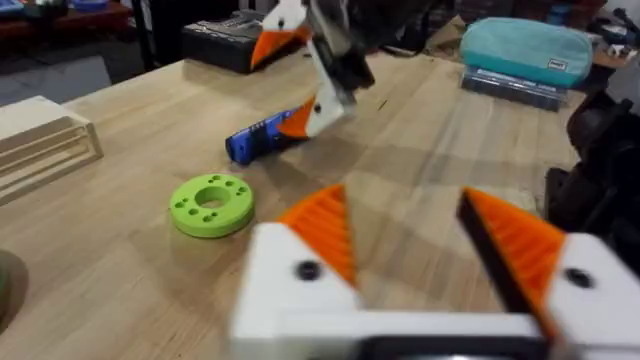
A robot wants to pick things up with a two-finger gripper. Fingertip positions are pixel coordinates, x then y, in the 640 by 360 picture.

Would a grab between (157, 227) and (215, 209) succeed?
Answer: Yes

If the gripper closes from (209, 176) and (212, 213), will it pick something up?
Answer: Yes

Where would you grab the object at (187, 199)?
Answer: [[210, 206], [249, 240]]

